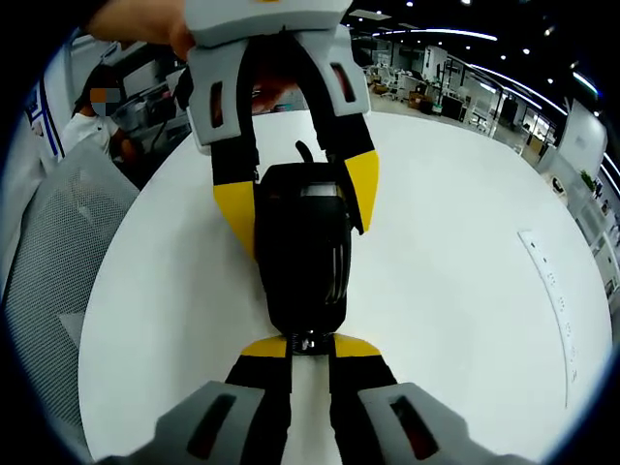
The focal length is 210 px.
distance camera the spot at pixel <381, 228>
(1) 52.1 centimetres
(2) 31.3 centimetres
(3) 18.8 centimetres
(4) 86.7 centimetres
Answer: 3
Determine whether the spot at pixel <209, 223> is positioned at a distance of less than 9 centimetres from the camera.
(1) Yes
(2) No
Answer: 2
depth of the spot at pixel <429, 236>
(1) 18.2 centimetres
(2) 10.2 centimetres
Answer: 1
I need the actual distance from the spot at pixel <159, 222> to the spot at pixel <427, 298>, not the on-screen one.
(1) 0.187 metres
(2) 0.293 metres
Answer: 2
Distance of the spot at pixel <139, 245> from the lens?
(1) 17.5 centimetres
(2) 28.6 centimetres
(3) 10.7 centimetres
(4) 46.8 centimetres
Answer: 1
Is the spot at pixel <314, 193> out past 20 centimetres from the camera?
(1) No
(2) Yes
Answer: 1
